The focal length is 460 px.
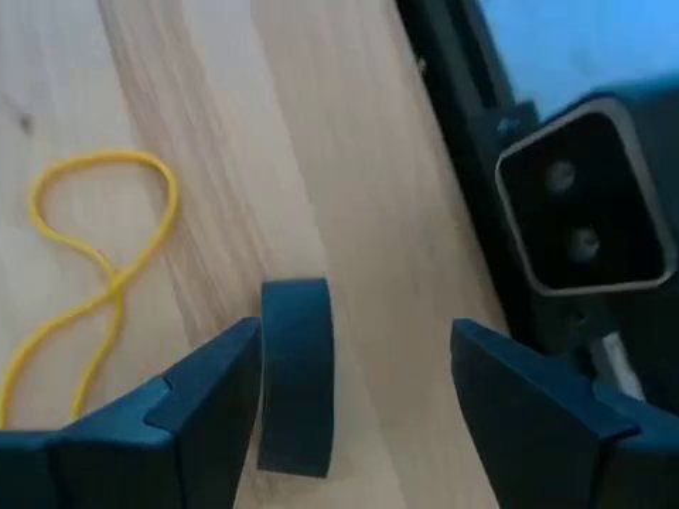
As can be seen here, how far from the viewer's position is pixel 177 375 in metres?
0.073

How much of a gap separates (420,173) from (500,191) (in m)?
0.026

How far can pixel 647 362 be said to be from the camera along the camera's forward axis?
12.5cm

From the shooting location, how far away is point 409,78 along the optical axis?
0.157 metres

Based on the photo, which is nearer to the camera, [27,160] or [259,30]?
[27,160]

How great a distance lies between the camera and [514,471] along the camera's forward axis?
0.081 m

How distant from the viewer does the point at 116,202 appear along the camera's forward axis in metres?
0.132

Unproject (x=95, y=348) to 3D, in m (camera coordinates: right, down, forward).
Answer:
(-0.070, 0.027, 0.124)

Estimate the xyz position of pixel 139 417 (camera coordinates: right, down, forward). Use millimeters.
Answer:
(-27, 22, 59)

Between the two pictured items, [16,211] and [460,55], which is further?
[460,55]

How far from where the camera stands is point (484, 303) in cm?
14.9

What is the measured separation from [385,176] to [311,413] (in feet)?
0.252

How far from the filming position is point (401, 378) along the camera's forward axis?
0.460 feet

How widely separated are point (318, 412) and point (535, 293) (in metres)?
0.074

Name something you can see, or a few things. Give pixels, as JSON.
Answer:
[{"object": "wide black rubber band", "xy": [296, 373]}, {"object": "yellow band", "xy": [116, 284]}]

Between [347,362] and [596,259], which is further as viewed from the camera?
[347,362]

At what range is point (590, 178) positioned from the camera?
111 mm

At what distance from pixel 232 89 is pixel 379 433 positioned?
11.6 centimetres
